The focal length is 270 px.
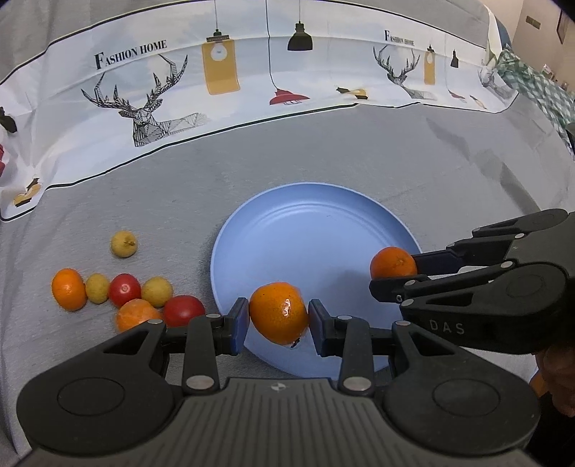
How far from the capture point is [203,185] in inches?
11.94

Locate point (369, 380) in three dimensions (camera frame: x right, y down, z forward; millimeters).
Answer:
(23, 37, 60)

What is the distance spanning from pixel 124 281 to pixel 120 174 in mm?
180

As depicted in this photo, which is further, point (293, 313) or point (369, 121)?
point (369, 121)

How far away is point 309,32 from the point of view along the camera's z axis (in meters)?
0.422

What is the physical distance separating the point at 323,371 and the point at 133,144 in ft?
1.274

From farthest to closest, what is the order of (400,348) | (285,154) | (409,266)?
(285,154), (409,266), (400,348)

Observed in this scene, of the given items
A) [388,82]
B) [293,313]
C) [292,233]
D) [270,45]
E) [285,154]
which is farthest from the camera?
[388,82]

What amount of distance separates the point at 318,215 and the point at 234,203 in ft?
0.305

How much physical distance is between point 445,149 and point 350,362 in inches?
19.23

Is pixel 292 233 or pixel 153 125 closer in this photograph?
pixel 292 233

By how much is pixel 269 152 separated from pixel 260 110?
4.76 inches

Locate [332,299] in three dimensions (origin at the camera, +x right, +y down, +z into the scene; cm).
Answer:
(4.7, 5.3, 23.3)

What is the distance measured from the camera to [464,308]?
92 millimetres

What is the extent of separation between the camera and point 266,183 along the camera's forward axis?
31.4 centimetres

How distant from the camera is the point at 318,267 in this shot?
0.822 feet

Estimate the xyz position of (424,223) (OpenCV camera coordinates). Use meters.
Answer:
(0.181, -0.021, 0.302)

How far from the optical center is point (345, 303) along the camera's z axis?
0.759 feet

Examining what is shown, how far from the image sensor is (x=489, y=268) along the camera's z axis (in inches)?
4.34

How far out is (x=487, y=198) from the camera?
0.352m

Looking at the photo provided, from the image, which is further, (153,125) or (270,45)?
(270,45)

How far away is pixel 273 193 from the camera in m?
0.272

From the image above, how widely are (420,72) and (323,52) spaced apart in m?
0.352
